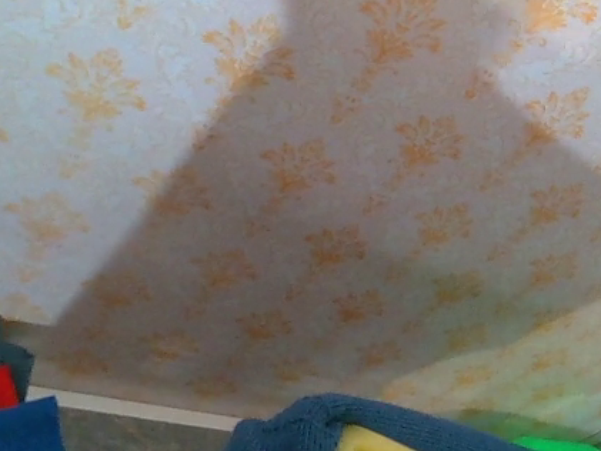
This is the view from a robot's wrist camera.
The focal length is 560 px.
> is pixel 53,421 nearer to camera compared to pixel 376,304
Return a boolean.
True
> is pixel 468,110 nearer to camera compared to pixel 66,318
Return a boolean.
True
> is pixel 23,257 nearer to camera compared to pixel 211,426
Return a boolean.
True
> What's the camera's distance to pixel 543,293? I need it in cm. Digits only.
55.7
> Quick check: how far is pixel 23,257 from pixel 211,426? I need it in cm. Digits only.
29.7
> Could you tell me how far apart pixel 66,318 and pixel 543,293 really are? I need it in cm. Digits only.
45.8
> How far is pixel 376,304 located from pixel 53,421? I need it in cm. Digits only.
29.6
